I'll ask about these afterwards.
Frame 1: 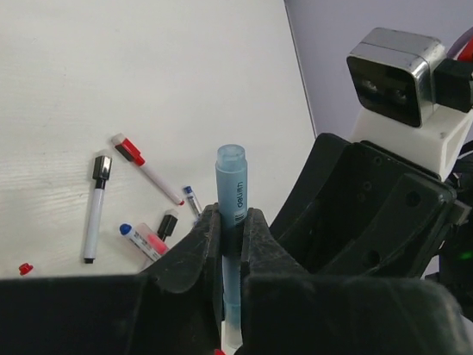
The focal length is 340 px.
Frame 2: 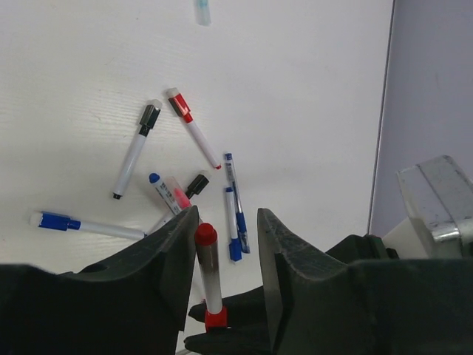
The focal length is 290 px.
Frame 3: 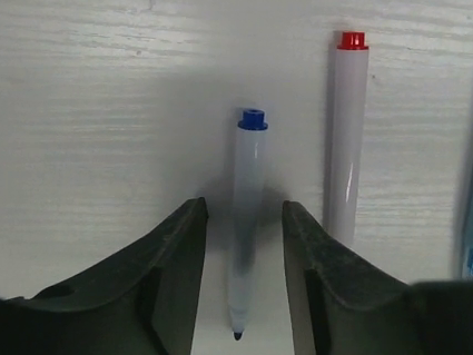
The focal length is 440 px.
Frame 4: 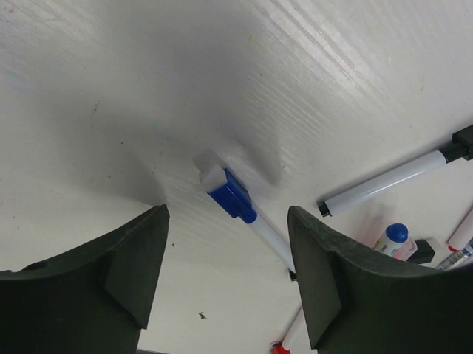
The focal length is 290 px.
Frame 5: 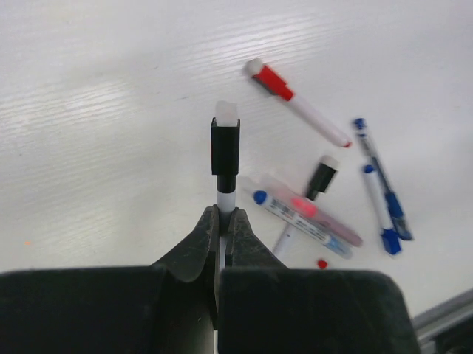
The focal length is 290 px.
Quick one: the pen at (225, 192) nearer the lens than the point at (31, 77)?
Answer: Yes.
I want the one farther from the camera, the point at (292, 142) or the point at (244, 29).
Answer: point at (292, 142)
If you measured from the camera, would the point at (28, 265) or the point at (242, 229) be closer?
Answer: point at (242, 229)
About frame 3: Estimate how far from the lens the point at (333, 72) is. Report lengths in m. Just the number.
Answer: 0.134
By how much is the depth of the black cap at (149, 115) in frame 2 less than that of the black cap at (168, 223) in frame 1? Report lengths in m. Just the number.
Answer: 0.085
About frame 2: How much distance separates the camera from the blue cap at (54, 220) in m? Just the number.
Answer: 0.258
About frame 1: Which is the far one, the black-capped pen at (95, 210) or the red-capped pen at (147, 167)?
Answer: red-capped pen
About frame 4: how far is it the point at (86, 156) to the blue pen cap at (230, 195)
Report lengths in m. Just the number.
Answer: 0.069
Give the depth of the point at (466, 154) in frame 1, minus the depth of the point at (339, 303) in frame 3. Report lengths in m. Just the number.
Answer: 0.147
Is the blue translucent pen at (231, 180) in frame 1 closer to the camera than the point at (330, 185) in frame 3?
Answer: Yes.
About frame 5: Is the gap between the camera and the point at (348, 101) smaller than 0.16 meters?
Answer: No.
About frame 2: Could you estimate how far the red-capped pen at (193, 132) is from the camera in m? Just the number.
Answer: 0.342
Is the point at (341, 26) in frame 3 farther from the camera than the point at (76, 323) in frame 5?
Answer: Yes.
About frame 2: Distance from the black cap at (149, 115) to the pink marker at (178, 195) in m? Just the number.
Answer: 0.090
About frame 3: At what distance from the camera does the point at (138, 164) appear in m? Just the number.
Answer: 0.146
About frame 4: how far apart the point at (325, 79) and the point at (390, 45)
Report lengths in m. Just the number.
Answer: 0.029
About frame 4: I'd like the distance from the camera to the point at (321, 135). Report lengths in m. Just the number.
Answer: 0.142
